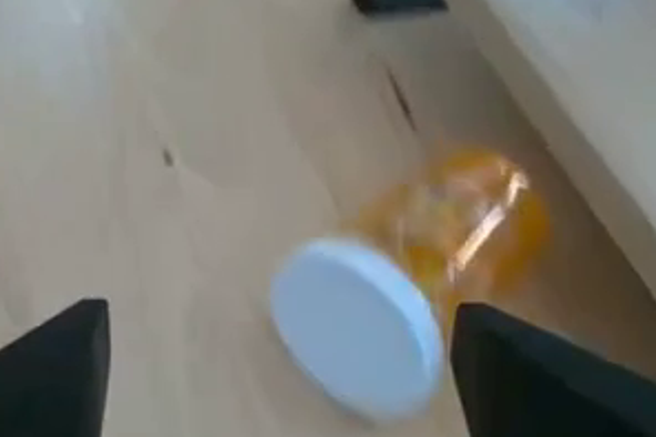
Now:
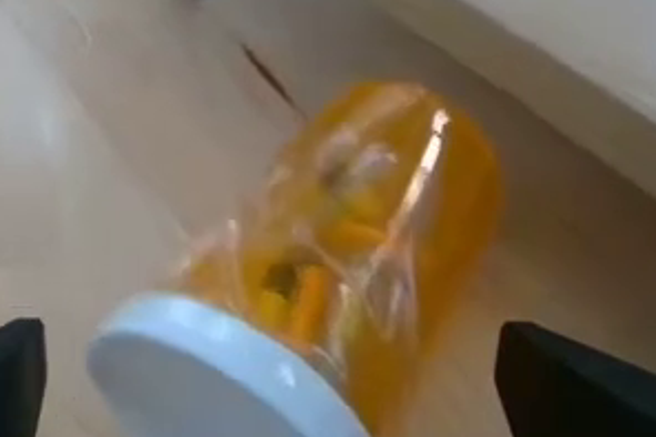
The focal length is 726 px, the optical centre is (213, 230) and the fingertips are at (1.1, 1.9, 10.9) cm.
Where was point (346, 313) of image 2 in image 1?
[450, 288]
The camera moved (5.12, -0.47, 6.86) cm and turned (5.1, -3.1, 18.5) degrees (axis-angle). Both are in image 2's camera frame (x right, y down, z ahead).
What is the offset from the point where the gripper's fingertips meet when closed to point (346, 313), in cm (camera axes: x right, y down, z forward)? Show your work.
Match in image 1: (450, 288)
Lens distortion: small
With the camera's turn undone = (450, 288) rotated by (-5.1, 3.1, -18.5) degrees = (512, 267)
Shift in x = 512 − 346 = 166 px
Pixels from centre = 512 − 213 = 299 px
Depth = (focal length × move right − pixels from centre × move ahead) / shift = (726 × 5.12 − 299 × 6.86) / 166 = (3717.12 − 2051.14) / 166 = 1665.98 / 166 = 10.0 cm
Right of the camera = (x − centre x) × depth / focal length = (346 − 213) × 10.0 / 726 = 1.8 cm
Down from the camera = (y − centre y) × depth / focal length = (313 − 230) × 10.0 / 726 = 1.1 cm
Offset = (right, down, depth) − fingertips = (1.8, 1.1, 10.0) − (1.1, 1.9, 10.9) = (0.7, -0.8, -0.9) cm
Would closing now pinch that exact spot? yes
